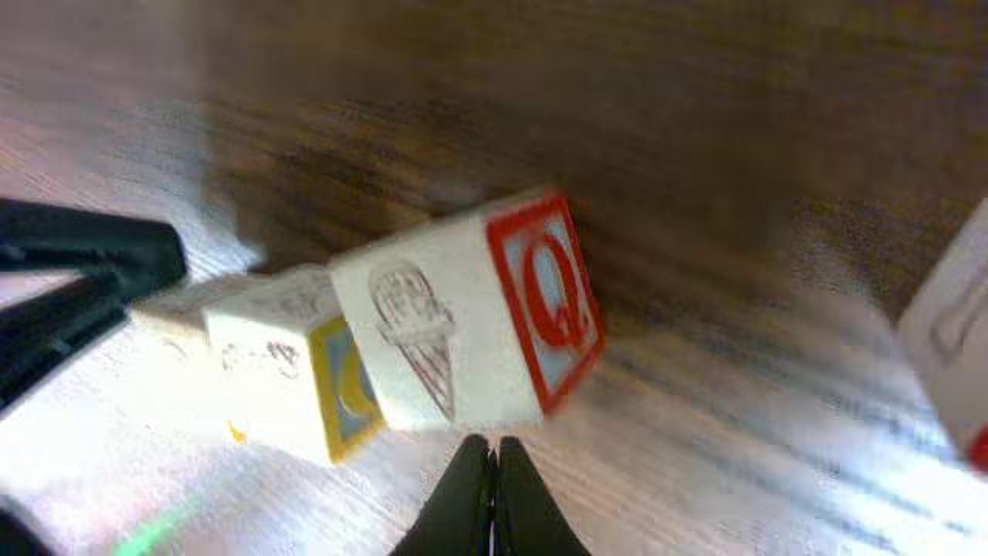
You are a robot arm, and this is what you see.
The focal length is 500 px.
* **width across the block seen at 468,301 (centimeters):** 4
* **camera range to the block seen at 468,301 (centimeters):** 7
